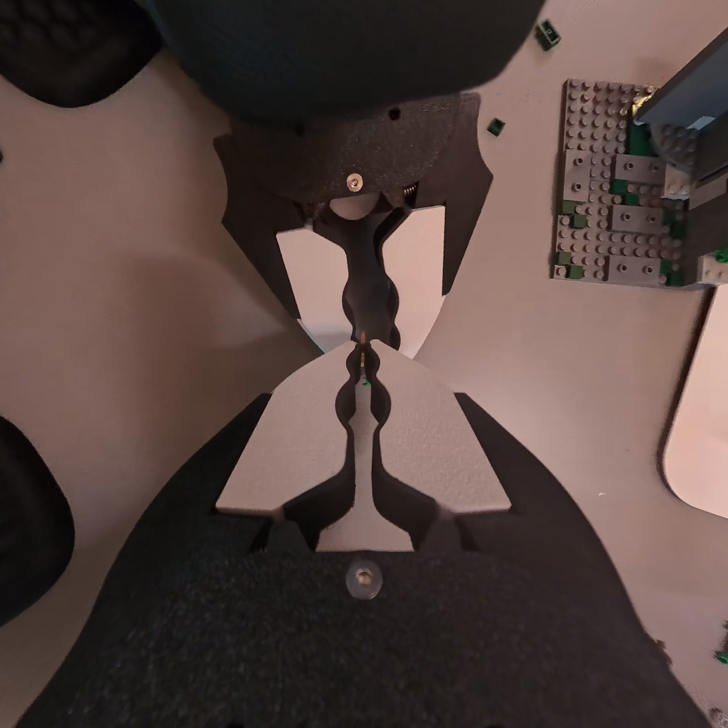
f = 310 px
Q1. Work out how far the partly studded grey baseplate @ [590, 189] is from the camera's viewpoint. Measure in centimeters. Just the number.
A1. 19.4

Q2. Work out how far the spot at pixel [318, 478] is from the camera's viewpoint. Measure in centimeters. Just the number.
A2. 7.0

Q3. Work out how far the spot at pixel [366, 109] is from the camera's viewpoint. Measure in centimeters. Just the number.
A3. 9.4

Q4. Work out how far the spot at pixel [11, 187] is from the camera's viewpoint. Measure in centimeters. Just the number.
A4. 18.8

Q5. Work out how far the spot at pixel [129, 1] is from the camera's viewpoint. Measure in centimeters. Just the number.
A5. 17.5

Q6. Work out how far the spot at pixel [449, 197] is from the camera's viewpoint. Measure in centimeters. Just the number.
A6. 11.6

